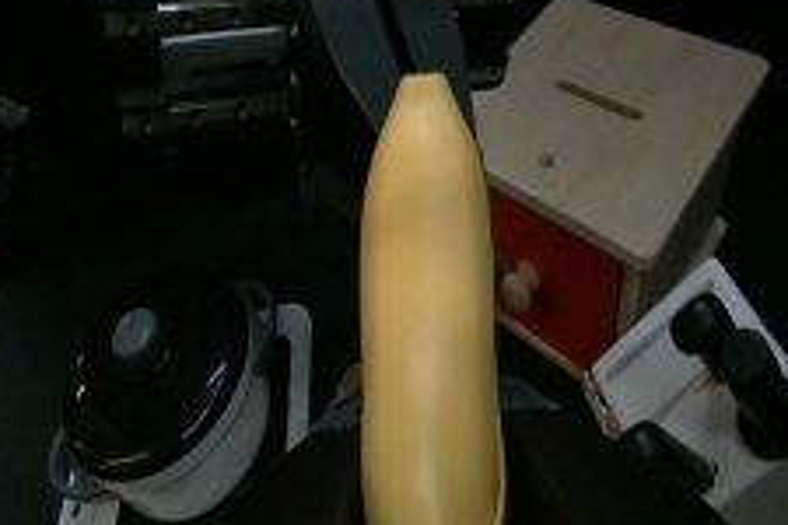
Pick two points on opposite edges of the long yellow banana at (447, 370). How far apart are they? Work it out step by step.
Physical size ≈ 2.4 cm
Edges: (362, 370), (495, 370)
Size in the image = 495 − 362 = 133 px
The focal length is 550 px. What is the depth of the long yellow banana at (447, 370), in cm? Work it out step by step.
Depth = focal length × physical size ÷ size in the image = 550 × 2.4 ÷ 133 = 9.9 cm
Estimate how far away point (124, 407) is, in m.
0.30
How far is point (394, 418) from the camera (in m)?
0.09
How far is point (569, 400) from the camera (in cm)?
35.6
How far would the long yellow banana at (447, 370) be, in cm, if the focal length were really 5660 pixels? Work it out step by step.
Depth = focal length × physical size ÷ size in the image = 5660 × 2.4 ÷ 133 = 102.1 cm
